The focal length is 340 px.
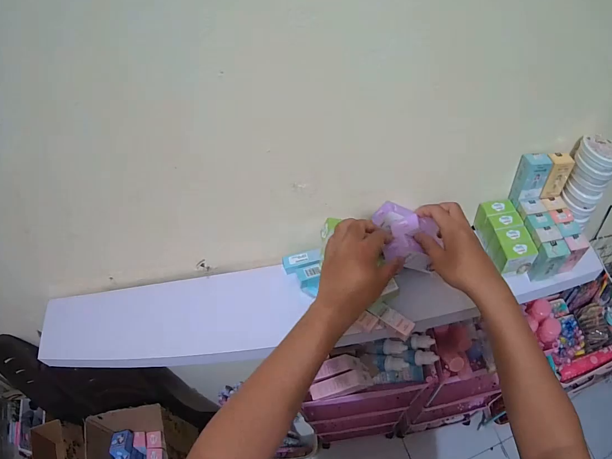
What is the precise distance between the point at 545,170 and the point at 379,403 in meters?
0.847

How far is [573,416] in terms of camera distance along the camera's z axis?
25.4cm

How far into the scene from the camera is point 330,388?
596mm

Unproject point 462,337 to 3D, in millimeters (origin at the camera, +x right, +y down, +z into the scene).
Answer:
(319, 229, 636)

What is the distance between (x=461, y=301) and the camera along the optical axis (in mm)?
496

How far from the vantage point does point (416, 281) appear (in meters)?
0.517

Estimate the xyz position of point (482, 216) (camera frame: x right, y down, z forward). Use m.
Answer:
(0.298, -0.023, 0.530)

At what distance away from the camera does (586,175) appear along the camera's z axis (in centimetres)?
41.9

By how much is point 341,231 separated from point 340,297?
10.9 cm

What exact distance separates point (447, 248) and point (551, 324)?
1.423 feet

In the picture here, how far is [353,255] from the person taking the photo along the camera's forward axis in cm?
41.8

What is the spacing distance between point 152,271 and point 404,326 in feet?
1.516

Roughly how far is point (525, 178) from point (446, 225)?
0.185 metres

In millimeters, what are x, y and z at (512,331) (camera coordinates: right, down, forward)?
(236, 122, 335)

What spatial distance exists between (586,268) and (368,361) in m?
0.466

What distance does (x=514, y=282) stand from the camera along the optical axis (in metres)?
0.487

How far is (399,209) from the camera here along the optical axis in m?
0.506

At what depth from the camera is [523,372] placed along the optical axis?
12.11 inches
